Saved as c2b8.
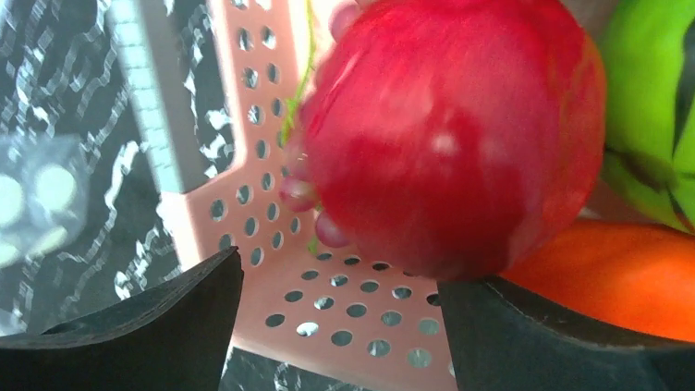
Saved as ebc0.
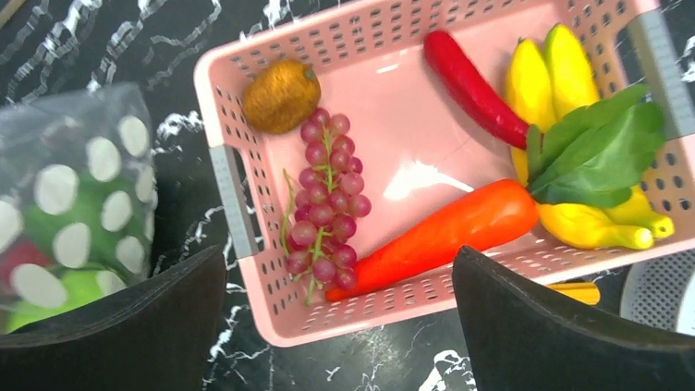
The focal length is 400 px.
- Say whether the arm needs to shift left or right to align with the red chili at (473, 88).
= right
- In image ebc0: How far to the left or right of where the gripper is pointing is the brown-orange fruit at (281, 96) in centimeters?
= 4.1 to the left
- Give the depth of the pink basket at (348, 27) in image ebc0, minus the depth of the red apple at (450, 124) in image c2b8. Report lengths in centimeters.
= 19.6
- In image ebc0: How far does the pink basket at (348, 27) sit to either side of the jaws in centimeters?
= 0.8 to the right
